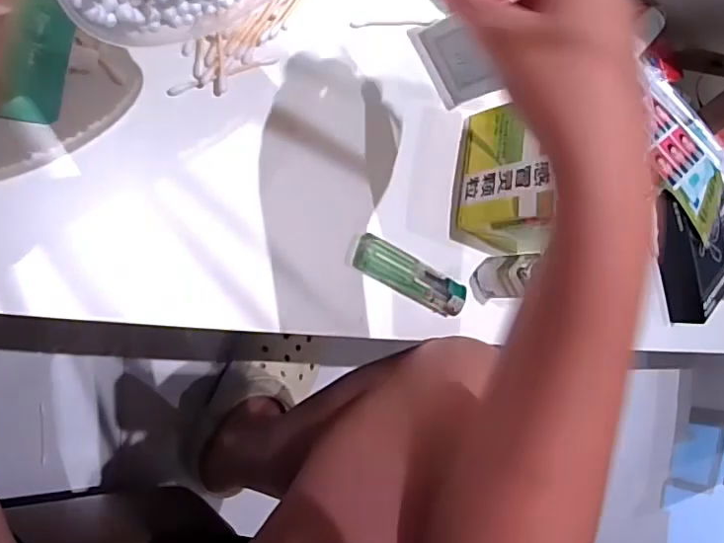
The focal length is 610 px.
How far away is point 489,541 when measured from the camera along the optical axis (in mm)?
236

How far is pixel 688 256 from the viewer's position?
0.535 metres

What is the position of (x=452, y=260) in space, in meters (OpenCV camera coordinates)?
(0.061, -0.008, 0.405)

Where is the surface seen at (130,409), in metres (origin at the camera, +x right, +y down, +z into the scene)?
(-0.258, 0.157, 0.637)

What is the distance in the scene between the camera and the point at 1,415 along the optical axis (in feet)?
1.807

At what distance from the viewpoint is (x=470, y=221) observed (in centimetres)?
40.9

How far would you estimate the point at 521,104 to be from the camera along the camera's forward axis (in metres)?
0.211

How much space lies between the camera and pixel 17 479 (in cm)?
55.1

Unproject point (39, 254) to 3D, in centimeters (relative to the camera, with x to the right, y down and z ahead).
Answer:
(-15.8, -1.0, 27.0)

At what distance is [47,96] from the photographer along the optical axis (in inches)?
10.58

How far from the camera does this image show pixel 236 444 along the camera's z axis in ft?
1.964

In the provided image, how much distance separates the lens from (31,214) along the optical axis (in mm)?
269
